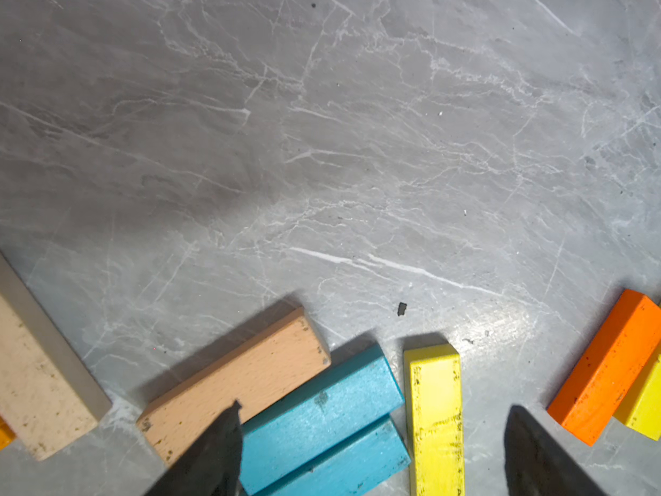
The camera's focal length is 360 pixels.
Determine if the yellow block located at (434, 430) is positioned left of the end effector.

no

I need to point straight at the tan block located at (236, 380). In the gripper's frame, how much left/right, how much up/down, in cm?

6.7 cm left; 5.3 cm down

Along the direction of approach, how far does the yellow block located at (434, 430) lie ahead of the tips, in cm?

6.6 cm

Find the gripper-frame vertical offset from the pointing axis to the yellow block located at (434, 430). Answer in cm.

9.7 cm down

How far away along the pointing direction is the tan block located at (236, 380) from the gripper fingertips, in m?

0.060 m

